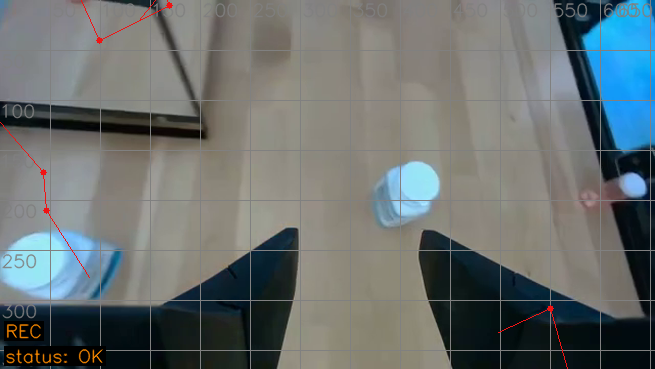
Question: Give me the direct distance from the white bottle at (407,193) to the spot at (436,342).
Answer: About 16.4 cm.

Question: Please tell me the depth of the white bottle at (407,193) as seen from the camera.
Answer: About 29.2 cm.

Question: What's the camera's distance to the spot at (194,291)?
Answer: About 6.5 cm.

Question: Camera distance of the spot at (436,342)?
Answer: About 33.5 cm.

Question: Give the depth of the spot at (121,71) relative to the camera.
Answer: About 32.3 cm.

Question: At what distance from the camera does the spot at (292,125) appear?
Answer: About 38.6 cm.

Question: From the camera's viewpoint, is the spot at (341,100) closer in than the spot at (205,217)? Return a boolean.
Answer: False

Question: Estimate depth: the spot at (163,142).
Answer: About 35.3 cm.

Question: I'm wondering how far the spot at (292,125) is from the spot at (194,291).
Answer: About 33.4 cm.

